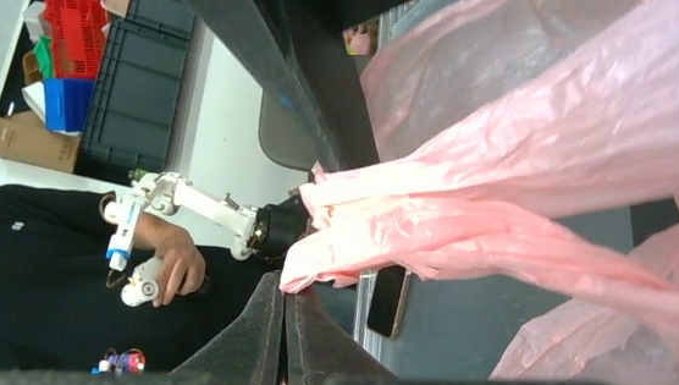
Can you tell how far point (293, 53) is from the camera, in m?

About 0.14 m.

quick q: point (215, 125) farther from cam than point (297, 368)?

yes

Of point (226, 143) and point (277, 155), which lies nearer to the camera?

Point (277, 155), I think.

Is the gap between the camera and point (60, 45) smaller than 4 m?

yes

